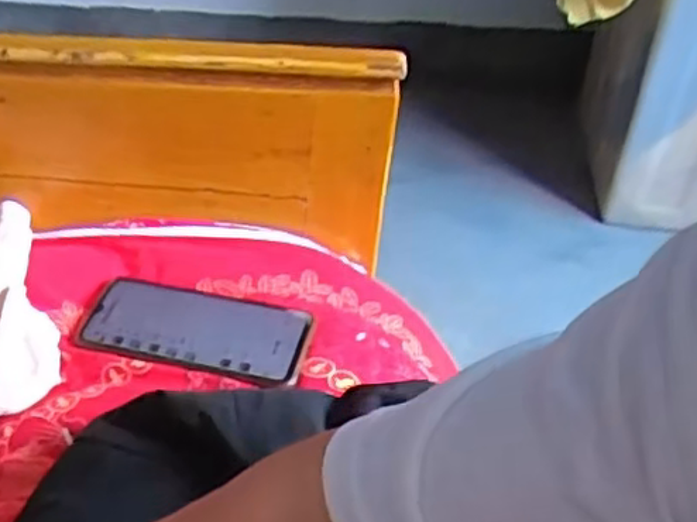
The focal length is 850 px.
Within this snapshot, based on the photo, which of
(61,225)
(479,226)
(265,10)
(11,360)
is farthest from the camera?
(265,10)

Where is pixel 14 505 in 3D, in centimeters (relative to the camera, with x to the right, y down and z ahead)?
(-20.3, 14.9, 48.8)

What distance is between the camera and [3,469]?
1.679ft

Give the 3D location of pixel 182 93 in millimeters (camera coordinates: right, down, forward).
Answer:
(-118, -119, 607)

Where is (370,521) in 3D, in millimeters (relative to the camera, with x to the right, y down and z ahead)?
(8, 95, 310)

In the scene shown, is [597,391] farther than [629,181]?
No

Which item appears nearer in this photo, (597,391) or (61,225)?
(597,391)

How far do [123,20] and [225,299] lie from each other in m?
1.865

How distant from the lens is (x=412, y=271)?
1.582 metres

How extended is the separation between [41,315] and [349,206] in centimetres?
24.7

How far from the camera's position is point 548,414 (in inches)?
11.35

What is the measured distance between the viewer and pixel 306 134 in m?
0.631

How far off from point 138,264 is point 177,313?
6.9 cm

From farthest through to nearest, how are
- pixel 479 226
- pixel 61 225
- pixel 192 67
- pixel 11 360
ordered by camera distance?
1. pixel 479 226
2. pixel 61 225
3. pixel 192 67
4. pixel 11 360

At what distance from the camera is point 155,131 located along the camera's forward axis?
631 millimetres

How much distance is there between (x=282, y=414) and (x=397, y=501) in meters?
0.177

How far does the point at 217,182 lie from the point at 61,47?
151 millimetres

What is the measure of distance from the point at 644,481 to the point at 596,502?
0.052 feet

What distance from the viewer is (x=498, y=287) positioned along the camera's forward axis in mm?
1584

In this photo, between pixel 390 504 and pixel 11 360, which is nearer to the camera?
pixel 390 504

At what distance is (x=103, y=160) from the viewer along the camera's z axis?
2.130 feet

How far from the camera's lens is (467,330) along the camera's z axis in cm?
150.9

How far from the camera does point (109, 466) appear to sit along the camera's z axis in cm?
46.1
